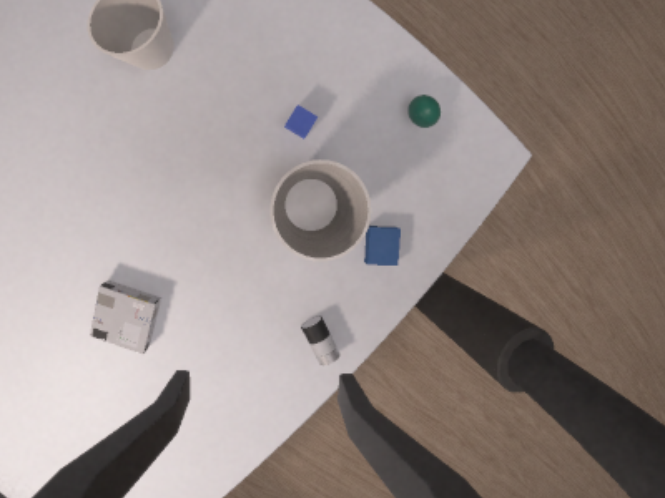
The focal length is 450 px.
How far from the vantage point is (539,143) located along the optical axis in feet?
3.885

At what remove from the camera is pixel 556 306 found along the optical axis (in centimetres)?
127.1

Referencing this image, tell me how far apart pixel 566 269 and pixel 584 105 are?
1.647 feet

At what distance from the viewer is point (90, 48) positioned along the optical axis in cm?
41.8

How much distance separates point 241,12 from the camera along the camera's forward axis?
17.24 inches

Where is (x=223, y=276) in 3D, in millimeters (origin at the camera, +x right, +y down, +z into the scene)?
(-119, 30, 480)

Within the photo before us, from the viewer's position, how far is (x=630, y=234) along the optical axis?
4.200ft

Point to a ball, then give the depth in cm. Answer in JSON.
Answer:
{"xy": [424, 112], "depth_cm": 44.8}

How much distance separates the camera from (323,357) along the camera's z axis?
483 millimetres

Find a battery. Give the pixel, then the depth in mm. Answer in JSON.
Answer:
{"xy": [320, 341], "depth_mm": 479}

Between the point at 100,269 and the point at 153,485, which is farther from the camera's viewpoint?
the point at 153,485

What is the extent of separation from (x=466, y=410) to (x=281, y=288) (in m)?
1.027

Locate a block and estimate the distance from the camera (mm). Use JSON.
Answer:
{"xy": [383, 246], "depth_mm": 481}

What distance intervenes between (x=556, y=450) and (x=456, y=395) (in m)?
0.536

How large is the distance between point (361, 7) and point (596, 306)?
1268 mm

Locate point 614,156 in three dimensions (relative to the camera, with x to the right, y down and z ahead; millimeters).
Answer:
(915, -284, 1230)

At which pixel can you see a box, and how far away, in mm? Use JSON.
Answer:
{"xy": [125, 316], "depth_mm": 442}

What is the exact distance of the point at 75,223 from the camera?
44.6cm

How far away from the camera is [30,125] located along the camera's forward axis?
420 millimetres

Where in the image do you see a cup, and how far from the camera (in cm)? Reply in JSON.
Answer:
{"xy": [320, 209], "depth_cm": 47.9}
